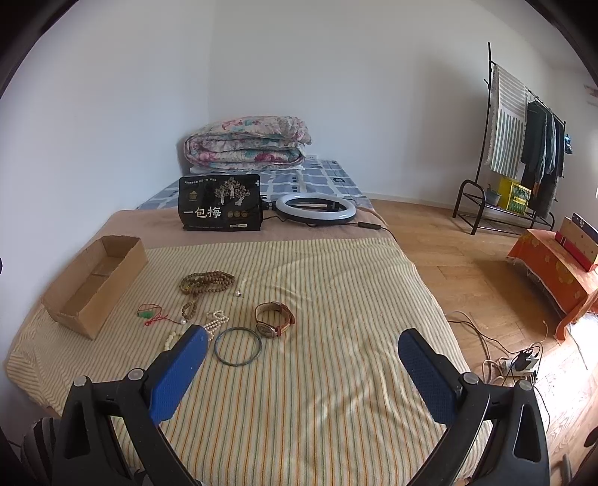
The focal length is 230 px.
Relative to the camera, the spot at (350, 403) sits at a depth of 9.6 inches.
In camera coordinates, the black snack bag located at (220, 208) has a depth of 22.7 inches.
For the spot at (220, 116) versus the brown-strap watch located at (275, 320), closer to the camera is the brown-strap watch located at (275, 320).
The striped cloth located at (318, 373) is at a depth of 11.0 inches.
The camera sees the spot at (354, 113) at a depth of 57.3 inches.
From the look of it, the spot at (181, 437) is 7.2 inches from the camera.
